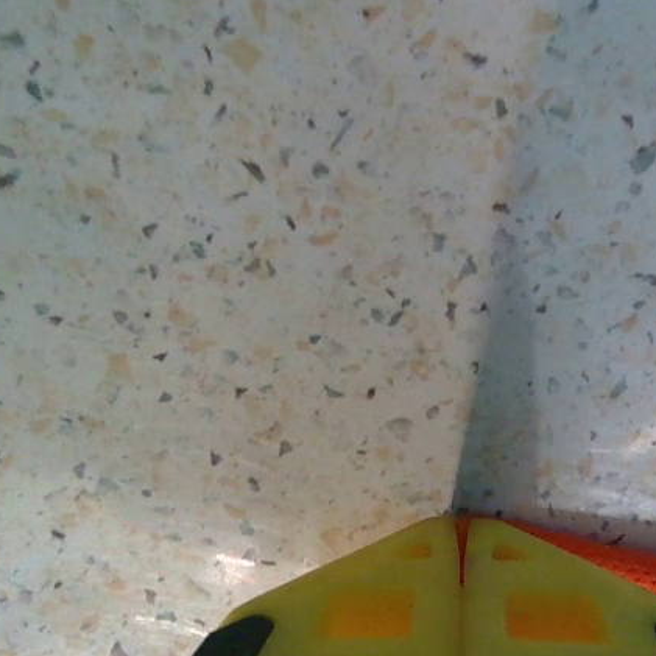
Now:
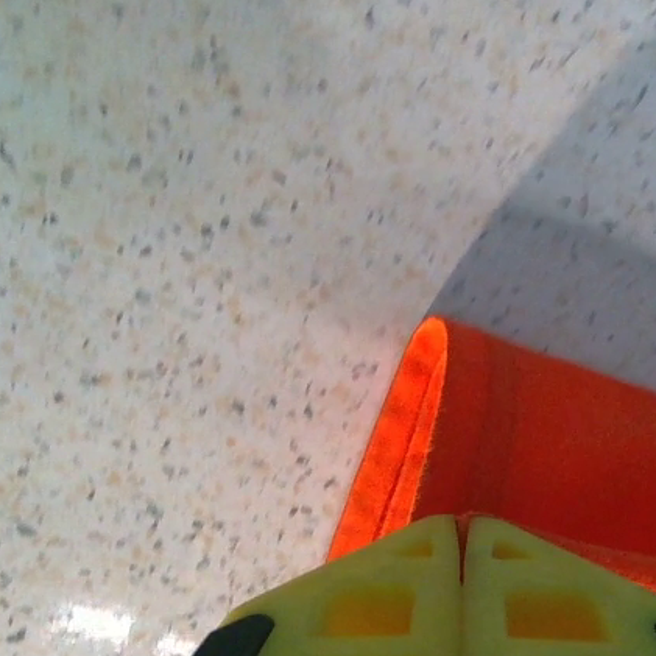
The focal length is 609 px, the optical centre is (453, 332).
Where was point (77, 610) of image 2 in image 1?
out of view
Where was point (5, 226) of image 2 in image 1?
out of view
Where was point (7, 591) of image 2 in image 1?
out of view
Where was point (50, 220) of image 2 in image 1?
out of view
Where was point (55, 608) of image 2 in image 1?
out of view
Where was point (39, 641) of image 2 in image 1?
out of view
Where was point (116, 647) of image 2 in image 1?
out of view
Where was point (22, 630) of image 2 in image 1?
out of view
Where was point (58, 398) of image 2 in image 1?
out of view
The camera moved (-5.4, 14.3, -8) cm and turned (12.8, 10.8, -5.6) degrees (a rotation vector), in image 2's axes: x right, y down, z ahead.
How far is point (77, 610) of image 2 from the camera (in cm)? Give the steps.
Match in image 1: out of view, so can't triangulate
Depth by eye ≈ 14.5 cm
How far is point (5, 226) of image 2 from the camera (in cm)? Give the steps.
Match in image 1: out of view, so can't triangulate
Depth by eye ≈ 13.6 cm
